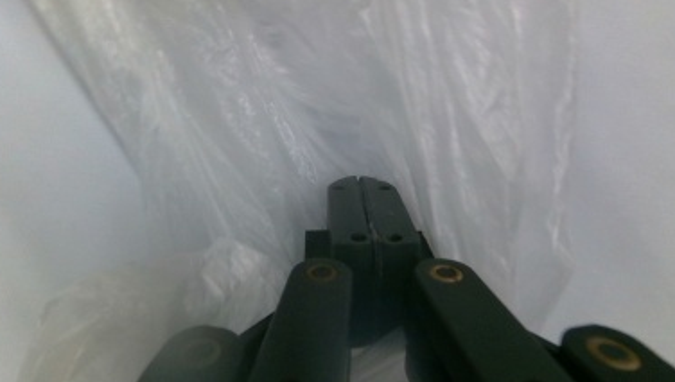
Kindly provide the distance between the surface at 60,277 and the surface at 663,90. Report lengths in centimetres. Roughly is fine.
21 cm

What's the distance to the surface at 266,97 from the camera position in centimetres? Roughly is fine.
13 cm

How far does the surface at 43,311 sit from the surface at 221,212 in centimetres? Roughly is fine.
6 cm

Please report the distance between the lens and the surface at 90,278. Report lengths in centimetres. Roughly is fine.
12 cm

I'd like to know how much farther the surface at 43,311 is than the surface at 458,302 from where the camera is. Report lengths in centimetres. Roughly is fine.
6 cm

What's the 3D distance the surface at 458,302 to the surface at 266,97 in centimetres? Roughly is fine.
9 cm

